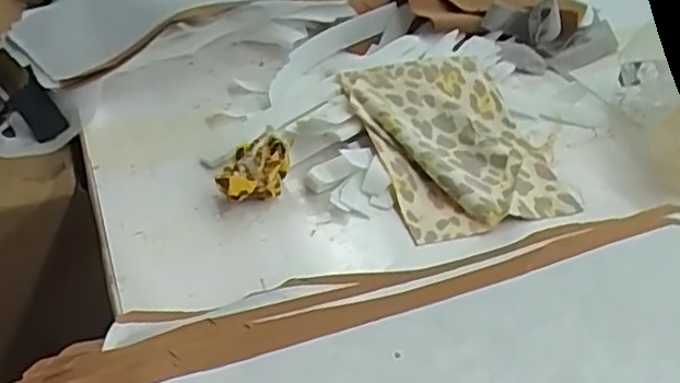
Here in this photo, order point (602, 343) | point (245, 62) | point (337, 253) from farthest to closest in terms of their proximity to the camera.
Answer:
point (245, 62) → point (337, 253) → point (602, 343)

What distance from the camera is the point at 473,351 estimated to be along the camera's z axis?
0.326 meters

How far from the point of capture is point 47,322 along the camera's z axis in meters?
0.537

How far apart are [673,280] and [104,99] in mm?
450

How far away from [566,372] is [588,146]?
26.5 centimetres

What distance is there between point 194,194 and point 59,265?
0.130 m

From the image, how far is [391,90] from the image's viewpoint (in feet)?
1.767

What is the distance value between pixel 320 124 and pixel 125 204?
15.5 cm

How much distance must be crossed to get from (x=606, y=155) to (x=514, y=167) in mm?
85

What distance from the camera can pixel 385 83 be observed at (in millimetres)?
552

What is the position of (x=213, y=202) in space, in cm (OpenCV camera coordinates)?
(-9.1, 0.8, 47.6)

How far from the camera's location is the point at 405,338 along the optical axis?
33.0cm

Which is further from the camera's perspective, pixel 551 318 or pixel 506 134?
pixel 506 134

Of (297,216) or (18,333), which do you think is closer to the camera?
(297,216)

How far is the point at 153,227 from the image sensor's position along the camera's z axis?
1.495 feet

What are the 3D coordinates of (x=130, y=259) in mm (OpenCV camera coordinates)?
(-137, 45, 431)

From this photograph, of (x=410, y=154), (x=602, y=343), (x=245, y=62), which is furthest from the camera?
(x=245, y=62)

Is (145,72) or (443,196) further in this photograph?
(145,72)

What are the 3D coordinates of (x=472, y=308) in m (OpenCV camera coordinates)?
(0.070, 0.062, 0.347)

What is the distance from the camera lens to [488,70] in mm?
578

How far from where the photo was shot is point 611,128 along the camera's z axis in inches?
21.68

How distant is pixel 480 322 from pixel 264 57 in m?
0.355

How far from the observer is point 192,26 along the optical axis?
0.577 meters
